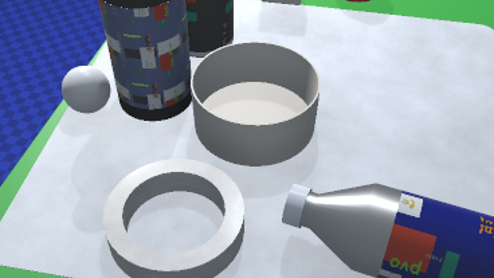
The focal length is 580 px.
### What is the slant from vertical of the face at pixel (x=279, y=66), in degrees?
1°

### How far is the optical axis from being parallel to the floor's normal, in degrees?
45°

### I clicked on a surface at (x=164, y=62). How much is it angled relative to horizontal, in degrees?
90°

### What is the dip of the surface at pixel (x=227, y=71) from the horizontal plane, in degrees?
89°

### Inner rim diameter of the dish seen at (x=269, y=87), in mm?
107 millimeters

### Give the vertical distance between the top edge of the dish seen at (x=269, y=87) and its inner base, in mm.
46 millimeters

